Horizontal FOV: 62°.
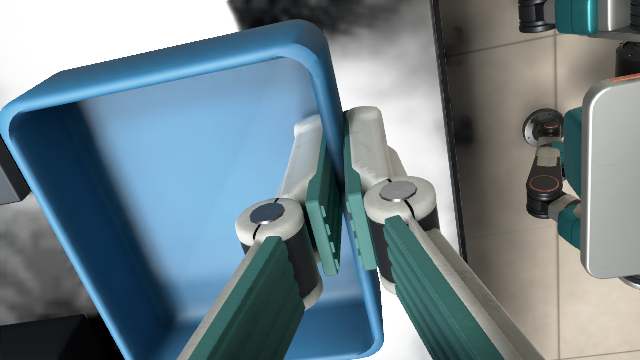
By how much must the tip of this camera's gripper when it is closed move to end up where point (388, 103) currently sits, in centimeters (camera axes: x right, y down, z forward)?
(3.1, -3.7, 12.4)

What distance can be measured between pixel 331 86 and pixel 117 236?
4.25 inches

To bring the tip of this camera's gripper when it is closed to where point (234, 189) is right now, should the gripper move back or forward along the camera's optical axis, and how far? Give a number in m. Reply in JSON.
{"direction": "forward", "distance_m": 0.028}

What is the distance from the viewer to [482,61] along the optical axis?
118.5 centimetres

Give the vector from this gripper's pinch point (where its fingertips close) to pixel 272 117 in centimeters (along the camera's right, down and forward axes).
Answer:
(-2.4, -1.6, 1.3)

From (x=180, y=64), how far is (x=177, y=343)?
127 mm

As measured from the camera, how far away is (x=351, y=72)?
11.35 inches

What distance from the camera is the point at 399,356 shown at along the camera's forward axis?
39.0 centimetres

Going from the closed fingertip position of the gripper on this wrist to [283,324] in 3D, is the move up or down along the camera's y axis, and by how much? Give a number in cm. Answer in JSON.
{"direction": "down", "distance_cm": 3.8}

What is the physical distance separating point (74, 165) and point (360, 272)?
107mm

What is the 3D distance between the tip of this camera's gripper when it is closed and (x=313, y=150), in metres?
0.020

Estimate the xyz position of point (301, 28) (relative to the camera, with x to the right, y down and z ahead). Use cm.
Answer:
(-0.5, -4.5, 15.7)

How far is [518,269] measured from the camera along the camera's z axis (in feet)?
4.778

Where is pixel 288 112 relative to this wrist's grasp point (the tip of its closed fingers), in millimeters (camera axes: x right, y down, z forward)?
(-19, -18, 11)

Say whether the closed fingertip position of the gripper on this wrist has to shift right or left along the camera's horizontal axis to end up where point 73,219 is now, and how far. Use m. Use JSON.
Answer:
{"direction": "left", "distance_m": 0.092}

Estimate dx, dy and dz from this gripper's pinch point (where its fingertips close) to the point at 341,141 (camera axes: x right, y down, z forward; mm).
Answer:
(-1, -6, -13)

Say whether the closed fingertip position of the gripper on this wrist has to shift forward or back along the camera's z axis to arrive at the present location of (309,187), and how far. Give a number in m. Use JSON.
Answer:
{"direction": "back", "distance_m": 0.035}

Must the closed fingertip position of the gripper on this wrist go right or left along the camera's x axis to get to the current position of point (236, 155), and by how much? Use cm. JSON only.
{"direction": "left", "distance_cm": 3.8}

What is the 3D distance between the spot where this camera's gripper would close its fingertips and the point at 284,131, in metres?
0.028

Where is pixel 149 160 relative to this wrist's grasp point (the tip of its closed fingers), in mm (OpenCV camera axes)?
(-71, -2, 23)
